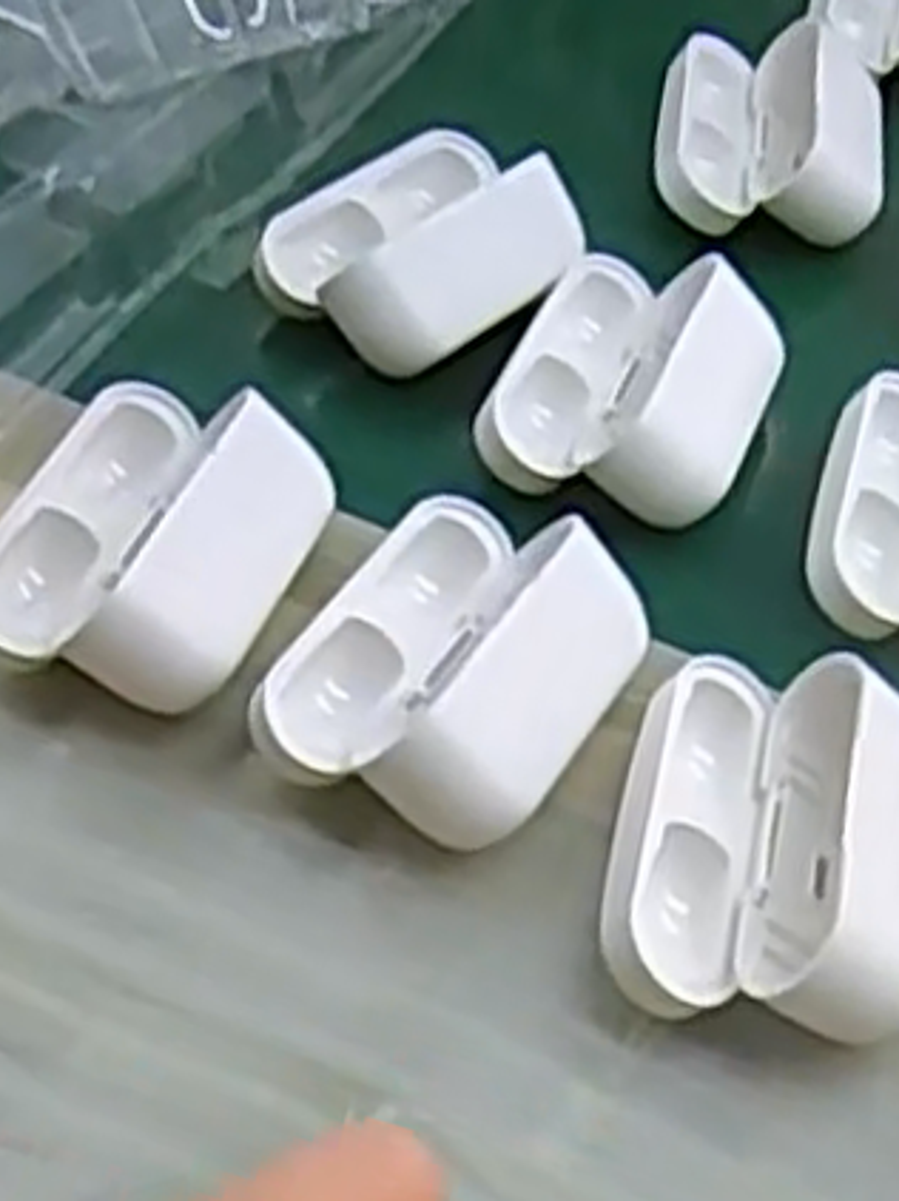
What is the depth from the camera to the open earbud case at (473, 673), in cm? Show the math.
Opposite edges: (579, 516), (379, 797)
Real size across the line of sight ~ 6.1 cm
Apparent size = sqrt((579 - 379)**2 + (797 - 516)**2) = 345 px
Focal length ~ 1900 px
Distance from the camera = focal length * real size / apparent size = 1900 * 6.1 / 345 = 33.6 cm
